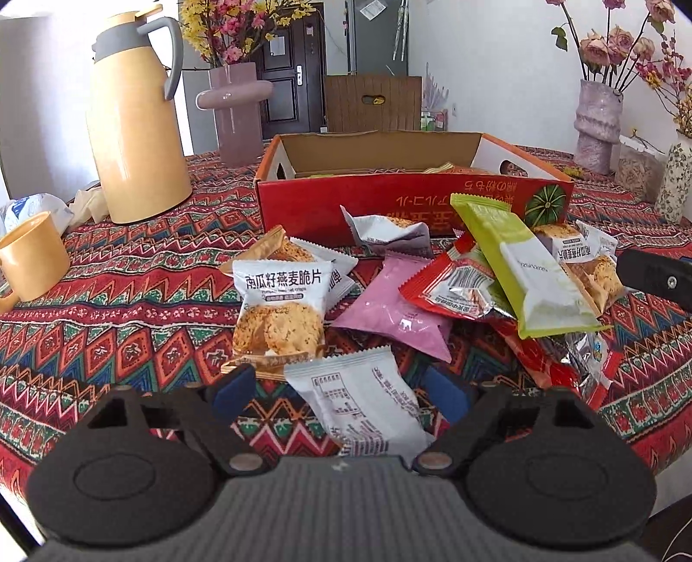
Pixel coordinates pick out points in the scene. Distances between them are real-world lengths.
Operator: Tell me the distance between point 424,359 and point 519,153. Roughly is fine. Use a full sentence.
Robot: The direct distance between point 424,359 and point 519,153 works out to 34 centimetres.
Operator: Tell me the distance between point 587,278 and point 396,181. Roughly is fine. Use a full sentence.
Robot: The direct distance between point 587,278 and point 396,181 works out to 19 centimetres.
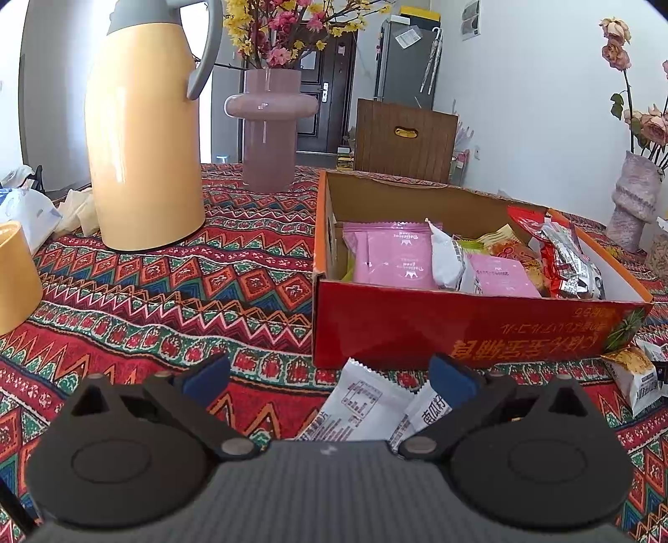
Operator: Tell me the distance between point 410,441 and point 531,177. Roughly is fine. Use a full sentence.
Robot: The direct distance between point 410,441 and point 531,177 works out to 150 centimetres.
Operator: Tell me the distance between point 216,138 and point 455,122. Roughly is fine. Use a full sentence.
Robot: The direct distance between point 216,138 and point 455,122 works out to 223 centimetres.
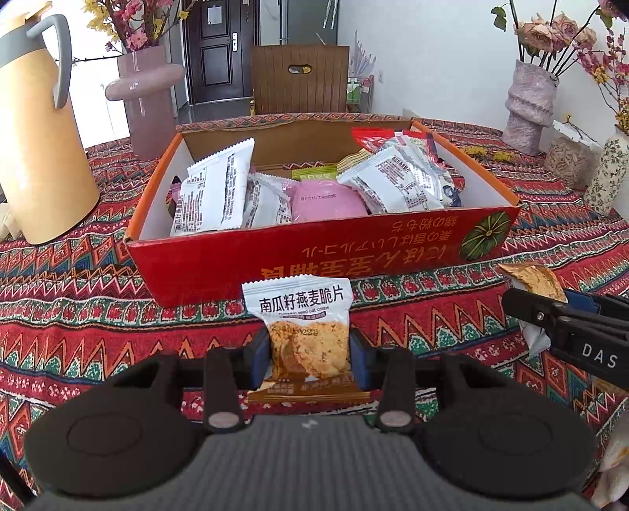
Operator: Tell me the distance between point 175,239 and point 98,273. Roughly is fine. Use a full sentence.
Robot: The direct distance between point 175,239 and point 98,273 works out to 14 centimetres.
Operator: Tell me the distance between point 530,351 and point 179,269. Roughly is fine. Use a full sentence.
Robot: The direct distance between point 530,351 and point 179,269 works out to 24 centimetres.
